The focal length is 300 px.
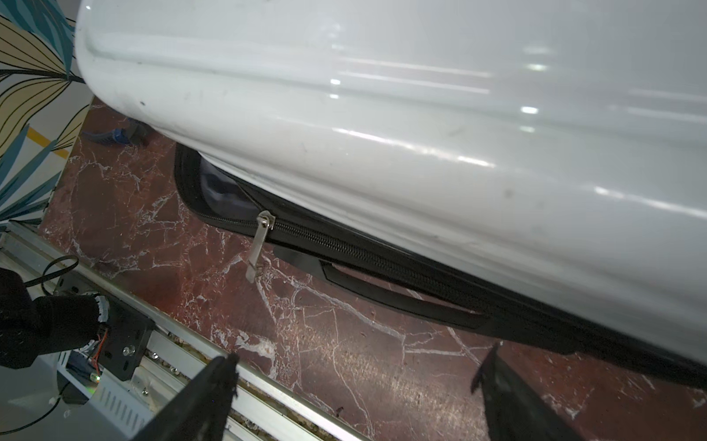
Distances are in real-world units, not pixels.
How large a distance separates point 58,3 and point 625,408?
3.030ft

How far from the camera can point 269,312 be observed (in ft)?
1.108

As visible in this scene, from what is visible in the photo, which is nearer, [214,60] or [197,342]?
[214,60]

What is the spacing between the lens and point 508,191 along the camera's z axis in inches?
2.43

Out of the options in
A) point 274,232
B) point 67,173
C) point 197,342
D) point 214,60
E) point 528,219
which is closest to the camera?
point 528,219

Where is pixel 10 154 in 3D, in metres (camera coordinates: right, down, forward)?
(-0.605, -0.109, 0.515)

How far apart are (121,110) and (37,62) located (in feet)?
2.123

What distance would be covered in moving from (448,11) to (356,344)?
0.283 metres

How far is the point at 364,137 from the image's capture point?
7.2cm

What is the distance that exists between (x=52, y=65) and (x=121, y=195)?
1.017 ft

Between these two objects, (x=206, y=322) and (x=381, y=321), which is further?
(x=206, y=322)

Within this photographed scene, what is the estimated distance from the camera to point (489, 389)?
0.294ft

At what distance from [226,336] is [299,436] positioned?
0.421 feet

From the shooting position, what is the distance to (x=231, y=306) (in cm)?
35.5

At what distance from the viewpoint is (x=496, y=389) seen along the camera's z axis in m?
0.086

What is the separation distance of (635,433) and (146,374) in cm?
48.1

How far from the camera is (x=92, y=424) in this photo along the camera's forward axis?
38.8 cm

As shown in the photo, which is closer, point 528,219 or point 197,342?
point 528,219

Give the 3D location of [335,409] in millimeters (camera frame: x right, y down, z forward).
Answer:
(-18, 170, 298)

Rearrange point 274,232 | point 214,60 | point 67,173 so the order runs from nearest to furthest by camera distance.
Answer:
point 214,60 < point 274,232 < point 67,173

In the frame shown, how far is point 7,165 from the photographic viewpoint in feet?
1.694

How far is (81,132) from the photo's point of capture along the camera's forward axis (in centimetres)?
51.7

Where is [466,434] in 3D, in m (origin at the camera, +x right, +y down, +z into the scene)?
(0.094, 0.166, 0.259)
